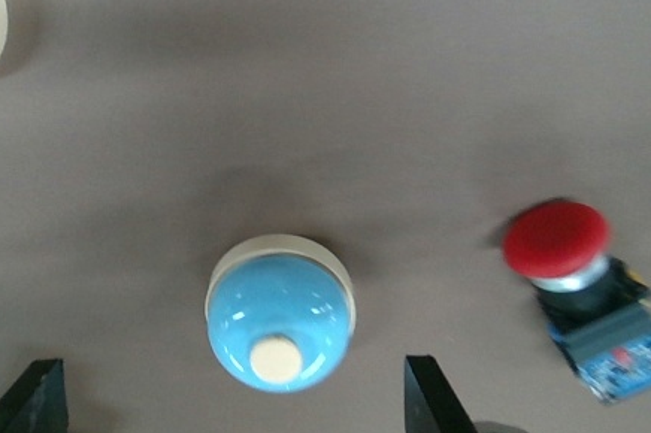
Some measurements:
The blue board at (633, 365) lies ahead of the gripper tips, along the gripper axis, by 5.7 centimeters.
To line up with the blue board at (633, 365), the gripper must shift right.
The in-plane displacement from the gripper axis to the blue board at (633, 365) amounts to 15.4 centimeters to the right and 2.9 centimeters down.
